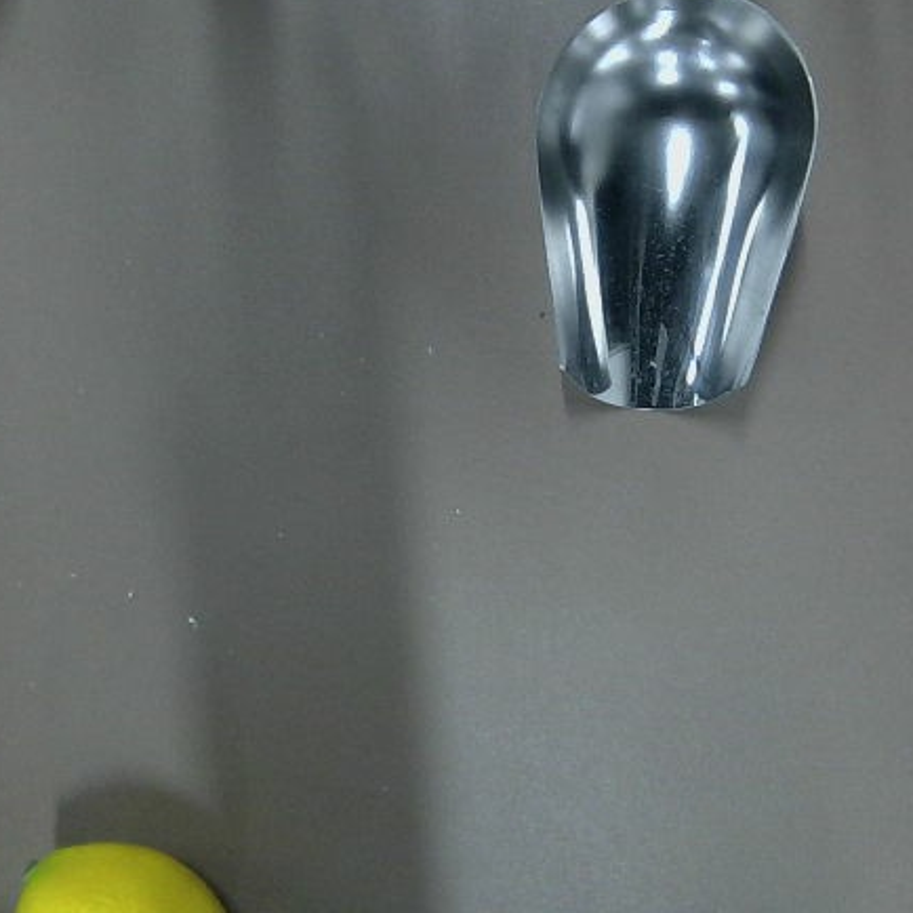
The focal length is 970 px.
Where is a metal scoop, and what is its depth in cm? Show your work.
Position in the image: (680, 112)
Edges: (539, 155), (810, 155)
Span in the image = 810 - 539 = 271 px
True span ≈ 9.3 cm
Distance from the camera = focal length * true span / span in the image = 970 * 9.3 / 271 = 33.3 cm
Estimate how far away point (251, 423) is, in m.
0.38
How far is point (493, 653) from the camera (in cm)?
37.5
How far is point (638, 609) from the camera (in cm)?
37.2
